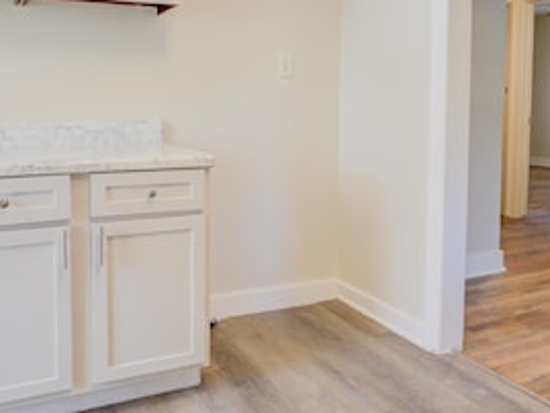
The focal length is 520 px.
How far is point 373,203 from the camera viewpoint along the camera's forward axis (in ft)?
8.94

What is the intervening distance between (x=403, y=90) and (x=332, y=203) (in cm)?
79

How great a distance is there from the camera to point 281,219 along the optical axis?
2.81 meters

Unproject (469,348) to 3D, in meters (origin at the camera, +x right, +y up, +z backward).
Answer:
(0.86, -0.61, -2.56)

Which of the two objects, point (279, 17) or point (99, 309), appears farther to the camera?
point (279, 17)

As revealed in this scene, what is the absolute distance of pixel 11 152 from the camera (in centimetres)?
199

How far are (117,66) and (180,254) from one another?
3.04ft

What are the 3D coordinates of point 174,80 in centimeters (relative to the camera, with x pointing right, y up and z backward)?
(-49, 61, -237)

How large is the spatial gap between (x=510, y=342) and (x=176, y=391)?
1565 mm

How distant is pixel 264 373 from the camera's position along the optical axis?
226cm

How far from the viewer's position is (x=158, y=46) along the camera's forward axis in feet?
7.53

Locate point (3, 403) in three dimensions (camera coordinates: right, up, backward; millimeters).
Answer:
(-901, -629, -1742)

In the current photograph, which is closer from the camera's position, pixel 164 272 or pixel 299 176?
pixel 164 272

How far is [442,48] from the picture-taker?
7.21 feet

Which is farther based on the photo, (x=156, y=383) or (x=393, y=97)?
(x=393, y=97)

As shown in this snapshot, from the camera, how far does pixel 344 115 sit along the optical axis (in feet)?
9.30

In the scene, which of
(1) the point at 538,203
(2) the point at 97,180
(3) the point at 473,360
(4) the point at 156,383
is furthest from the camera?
(1) the point at 538,203

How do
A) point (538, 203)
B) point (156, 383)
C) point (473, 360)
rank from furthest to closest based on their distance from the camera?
point (538, 203)
point (473, 360)
point (156, 383)

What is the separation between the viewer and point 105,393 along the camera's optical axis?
1970 millimetres

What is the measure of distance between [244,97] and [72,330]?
135 cm

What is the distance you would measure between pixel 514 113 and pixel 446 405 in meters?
3.64

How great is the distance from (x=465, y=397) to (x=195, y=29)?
191 centimetres

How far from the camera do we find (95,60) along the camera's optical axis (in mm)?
2168
